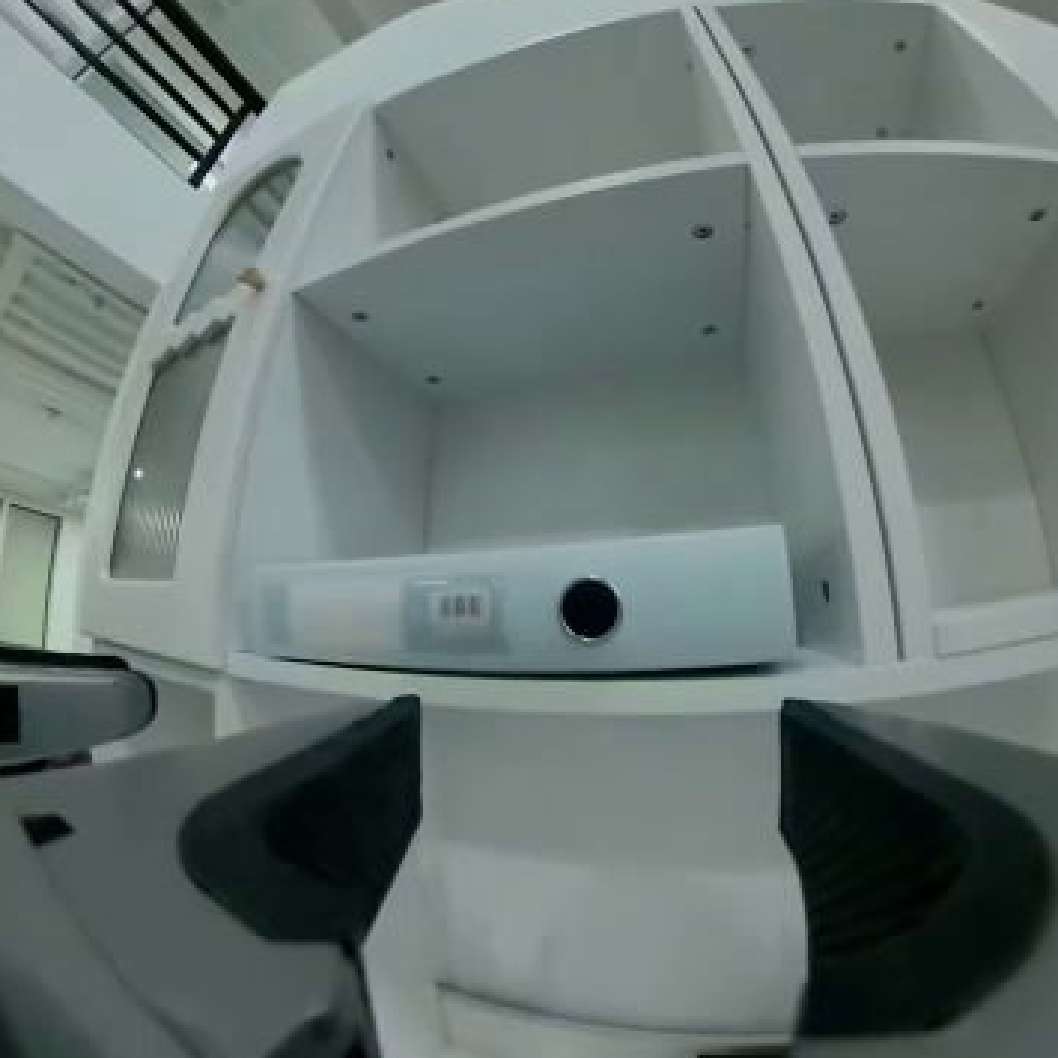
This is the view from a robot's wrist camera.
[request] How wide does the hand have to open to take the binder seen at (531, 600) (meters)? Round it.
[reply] 0.06
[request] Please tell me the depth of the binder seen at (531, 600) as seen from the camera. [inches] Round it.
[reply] 8
